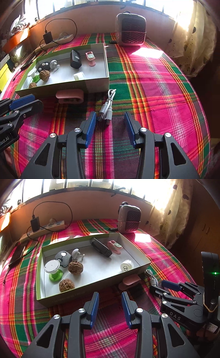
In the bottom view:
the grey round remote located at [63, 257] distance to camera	0.17 meters
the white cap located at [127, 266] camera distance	0.18 meters
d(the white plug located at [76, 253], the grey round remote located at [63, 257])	0.03 meters
